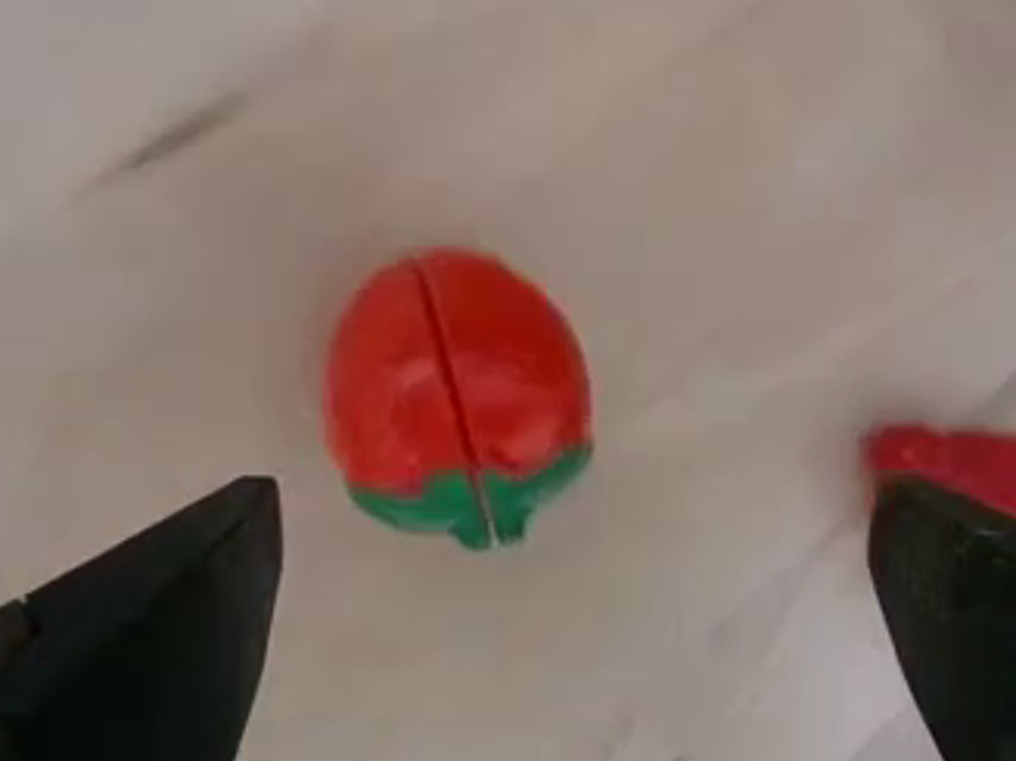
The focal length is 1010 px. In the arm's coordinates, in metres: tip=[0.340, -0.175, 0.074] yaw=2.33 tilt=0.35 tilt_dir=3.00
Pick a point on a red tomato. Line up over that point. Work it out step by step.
Red tomato: at (455, 399)
Spot straight below the gripper: (466, 449)
Error right in the image ≈ -0.001 m
Error up in the image ≈ 0.006 m
Image right, in the arm's axes = (cos(yaw), sin(yaw)) = (cos(2.33), sin(2.33)) = (-0.688, 0.725)
Image up, in the arm's axes = (-sin(yaw), cos(yaw)) = (-0.725, -0.688)
Move = error right * image right + error up * image up = -0.001 * (-0.688, 0.725) + 0.006 * (-0.725, -0.688) = (-0.004, -0.005) m
New position = tip + move = (0.340, -0.175) + (-0.004, -0.005) = (0.336, -0.180) m
Length of the move = sqrt((-0.004)^2 + (-0.005)^2) = 0.006 m
Lined up before the move (within 0.02 m)? 0.006 < 0.02, so yes
